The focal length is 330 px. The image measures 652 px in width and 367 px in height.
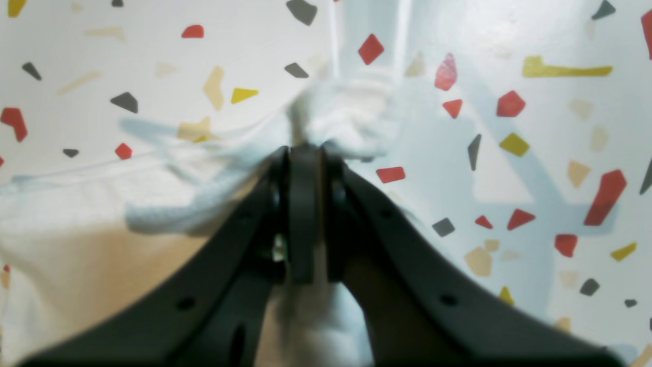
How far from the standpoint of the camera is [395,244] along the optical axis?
7.1cm

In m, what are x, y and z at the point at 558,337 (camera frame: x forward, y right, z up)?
(0.052, 0.036, -0.024)

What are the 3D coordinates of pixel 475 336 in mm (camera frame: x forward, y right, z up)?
(51, 22, -23)

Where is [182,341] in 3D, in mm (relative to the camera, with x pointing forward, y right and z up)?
(49, -22, -24)

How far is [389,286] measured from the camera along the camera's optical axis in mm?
69

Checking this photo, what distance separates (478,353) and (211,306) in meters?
0.043

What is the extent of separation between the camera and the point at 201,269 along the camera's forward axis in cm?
6.5

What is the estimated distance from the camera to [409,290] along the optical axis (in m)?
0.061

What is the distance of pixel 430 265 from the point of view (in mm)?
66

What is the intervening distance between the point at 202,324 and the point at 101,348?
0.047 feet

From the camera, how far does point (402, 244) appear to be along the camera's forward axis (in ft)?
0.235

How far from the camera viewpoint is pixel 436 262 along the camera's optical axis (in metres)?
0.067

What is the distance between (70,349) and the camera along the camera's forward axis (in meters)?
0.046

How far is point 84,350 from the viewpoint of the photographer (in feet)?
0.152
